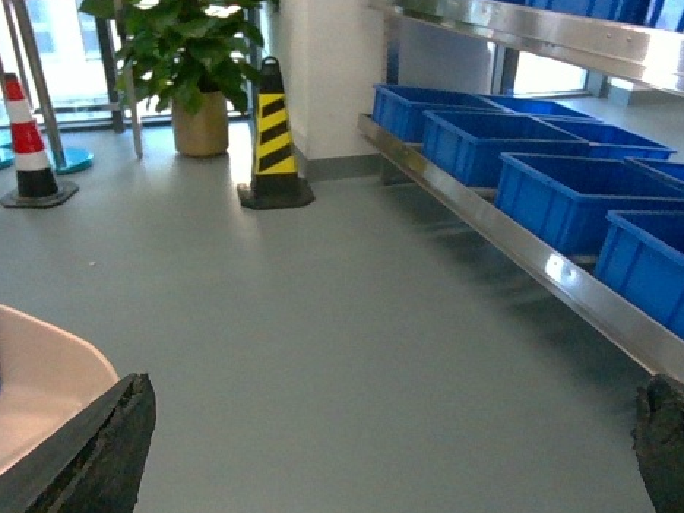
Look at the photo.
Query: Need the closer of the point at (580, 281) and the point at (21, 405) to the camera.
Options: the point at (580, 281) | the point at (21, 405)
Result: the point at (21, 405)
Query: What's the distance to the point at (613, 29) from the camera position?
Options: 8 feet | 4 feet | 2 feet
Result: 4 feet
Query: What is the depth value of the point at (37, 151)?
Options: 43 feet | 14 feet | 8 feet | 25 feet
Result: 8 feet
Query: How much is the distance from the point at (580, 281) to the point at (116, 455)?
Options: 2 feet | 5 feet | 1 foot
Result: 5 feet
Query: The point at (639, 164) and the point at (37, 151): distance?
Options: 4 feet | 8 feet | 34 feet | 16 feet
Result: 8 feet
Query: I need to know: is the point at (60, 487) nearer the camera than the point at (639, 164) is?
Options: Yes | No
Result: Yes
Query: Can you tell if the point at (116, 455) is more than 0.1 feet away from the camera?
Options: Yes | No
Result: Yes
